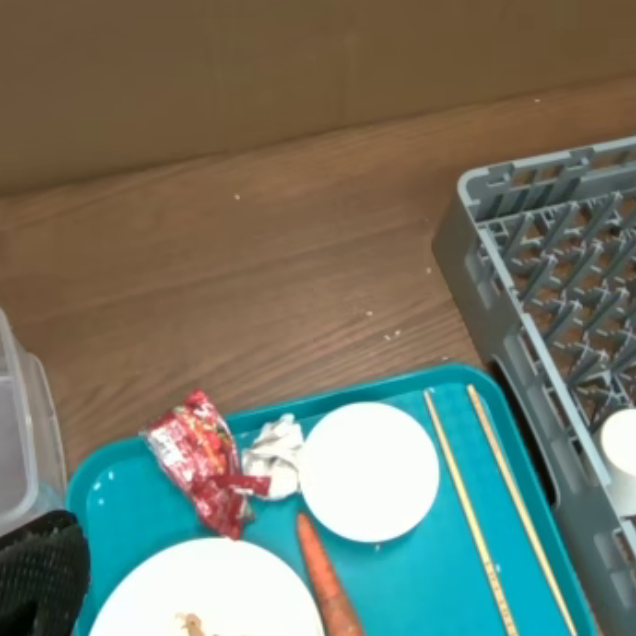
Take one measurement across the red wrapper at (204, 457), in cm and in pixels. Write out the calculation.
Physical size ≈ 11.4 cm
Endpoints: (171, 413), (248, 517)
Apparent size = √((248 − 171)² + (517 − 413)²) = 129 px
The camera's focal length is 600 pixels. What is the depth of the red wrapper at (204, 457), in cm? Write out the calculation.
Distance from the camera = focal length × physical size ÷ apparent size = 600 × 11.4 ÷ 129 = 53.0 cm
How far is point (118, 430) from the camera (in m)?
0.557
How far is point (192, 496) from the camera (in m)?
0.511
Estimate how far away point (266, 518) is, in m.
0.530
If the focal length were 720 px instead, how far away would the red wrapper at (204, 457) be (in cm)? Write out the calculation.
Distance from the camera = focal length × physical size ÷ apparent size = 720 × 11.4 ÷ 129 = 63.6 cm
